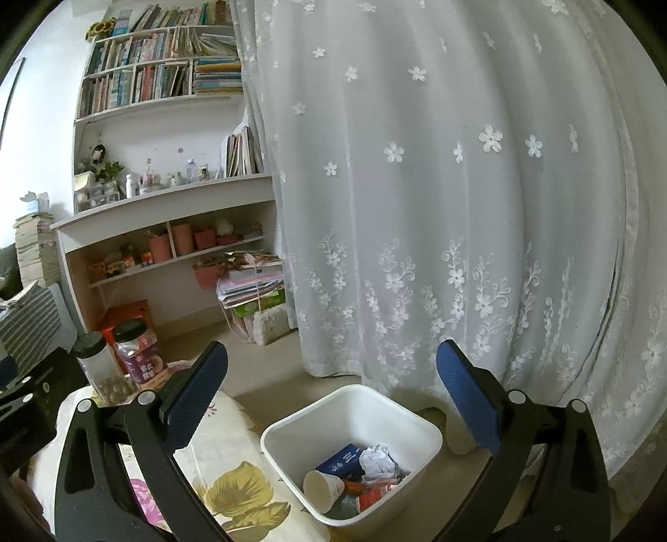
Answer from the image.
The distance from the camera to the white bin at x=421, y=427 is three hundred thirty-seven millimetres.
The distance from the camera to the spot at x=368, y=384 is six hundred seventy millimetres.
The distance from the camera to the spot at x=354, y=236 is five hundred ninety-five millimetres.
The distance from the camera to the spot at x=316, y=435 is four hundred nineteen millimetres.
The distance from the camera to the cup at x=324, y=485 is three hundred thirty-five millimetres.
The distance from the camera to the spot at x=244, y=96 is one thousand twenty-five millimetres.
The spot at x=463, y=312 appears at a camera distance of four hundred eighty-two millimetres.
